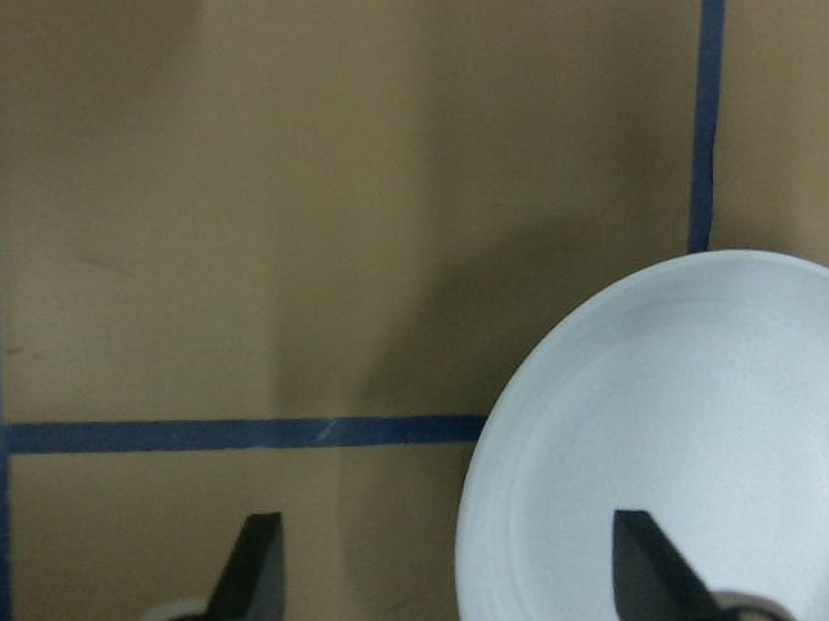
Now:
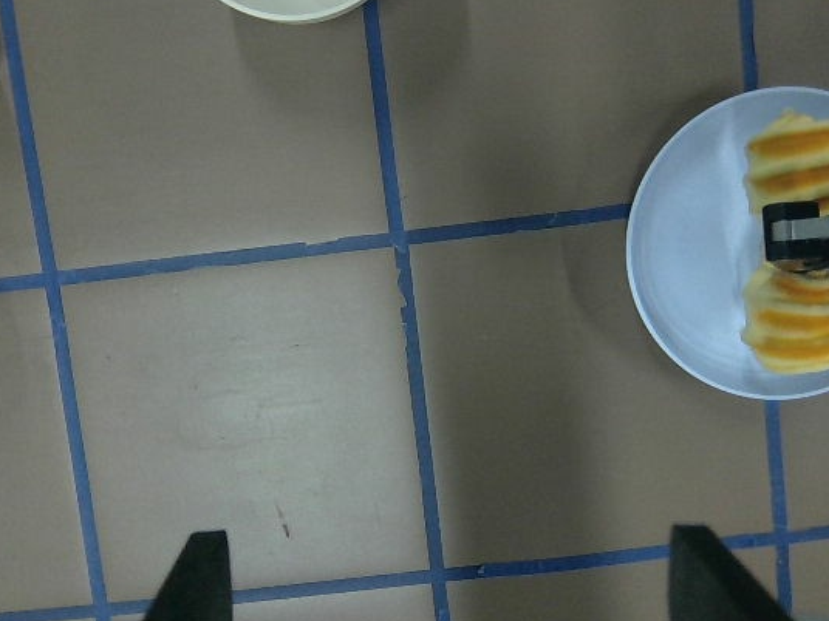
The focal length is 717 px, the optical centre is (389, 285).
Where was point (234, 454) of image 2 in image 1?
out of view
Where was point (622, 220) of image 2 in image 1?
[461, 446]
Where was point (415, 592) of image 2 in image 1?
out of view
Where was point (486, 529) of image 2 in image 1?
out of view
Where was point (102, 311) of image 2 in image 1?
out of view
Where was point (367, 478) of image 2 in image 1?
out of view
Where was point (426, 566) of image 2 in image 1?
out of view
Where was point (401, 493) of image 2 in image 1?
out of view
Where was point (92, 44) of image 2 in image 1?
out of view
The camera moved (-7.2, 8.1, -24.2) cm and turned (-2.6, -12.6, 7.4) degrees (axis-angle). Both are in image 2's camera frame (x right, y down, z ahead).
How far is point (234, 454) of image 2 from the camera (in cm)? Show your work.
Match in image 1: out of view, so can't triangulate
Estimated depth ≈ 49.9 cm
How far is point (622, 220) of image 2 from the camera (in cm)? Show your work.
Match in image 1: (461, 446)
Lens distortion: small
Without the rotation = (461, 446) rotated by (2.6, 12.6, -7.4) degrees = (644, 398)
Shift in y = 398 − 220 = 178 px
Pixels from centre = 398 − 285 = 113 px
Depth = (focal length × move down − pixels from centre × move ahead) ÷ shift = (717 × 8.1 − 113 × (-24.2)) ÷ 178 = (5807.7 − (-2734.6)) ÷ 178 = 8542.3 ÷ 178 = 48.0 cm
